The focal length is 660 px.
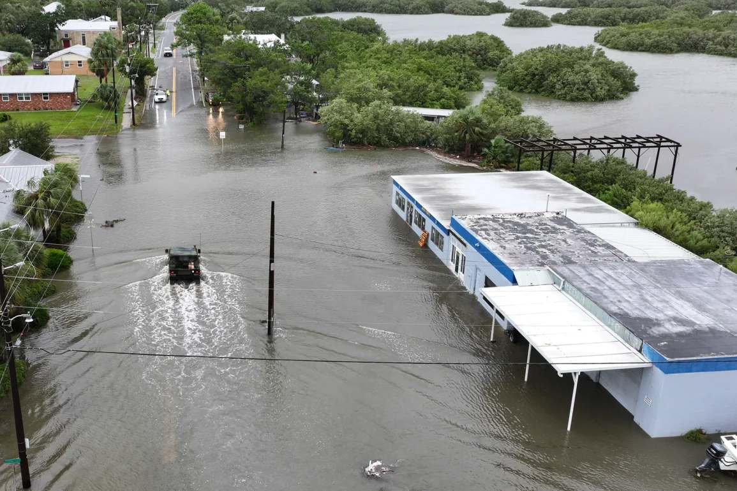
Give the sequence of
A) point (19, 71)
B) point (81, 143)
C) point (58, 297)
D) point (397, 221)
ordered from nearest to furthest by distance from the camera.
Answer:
point (58, 297) < point (397, 221) < point (81, 143) < point (19, 71)

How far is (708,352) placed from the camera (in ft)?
62.4

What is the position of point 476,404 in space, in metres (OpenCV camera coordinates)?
(3.47, 5.09, 21.02)

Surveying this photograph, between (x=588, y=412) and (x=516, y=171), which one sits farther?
(x=516, y=171)

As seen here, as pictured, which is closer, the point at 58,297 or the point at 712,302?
the point at 712,302

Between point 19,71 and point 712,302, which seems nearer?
point 712,302

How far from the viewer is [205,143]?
52531mm

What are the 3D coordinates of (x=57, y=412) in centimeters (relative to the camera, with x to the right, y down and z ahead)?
(-948, 510, 2003)

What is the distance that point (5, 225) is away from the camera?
963 inches

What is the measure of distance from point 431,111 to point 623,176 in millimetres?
25042

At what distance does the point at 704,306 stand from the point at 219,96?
53374 millimetres

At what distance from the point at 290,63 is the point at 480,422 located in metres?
48.8

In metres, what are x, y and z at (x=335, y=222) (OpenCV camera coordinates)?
(-1.82, -1.28, 36.09)

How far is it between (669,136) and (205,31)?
165 feet

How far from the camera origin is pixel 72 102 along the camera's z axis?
60.1 m

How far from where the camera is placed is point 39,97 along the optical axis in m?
58.7

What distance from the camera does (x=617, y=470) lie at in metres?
18.2

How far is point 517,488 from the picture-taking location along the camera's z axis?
57.6 ft

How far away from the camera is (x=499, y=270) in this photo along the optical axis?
25938 millimetres

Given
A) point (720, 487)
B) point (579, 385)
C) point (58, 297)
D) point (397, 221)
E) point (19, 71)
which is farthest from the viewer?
point (19, 71)

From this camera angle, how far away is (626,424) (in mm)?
20031

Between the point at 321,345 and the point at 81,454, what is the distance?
345 inches

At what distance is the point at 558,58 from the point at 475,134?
31.9m
